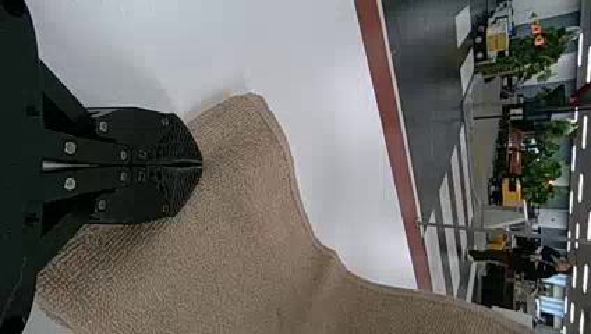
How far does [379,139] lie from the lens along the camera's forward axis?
16.30 inches

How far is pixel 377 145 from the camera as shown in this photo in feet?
1.33
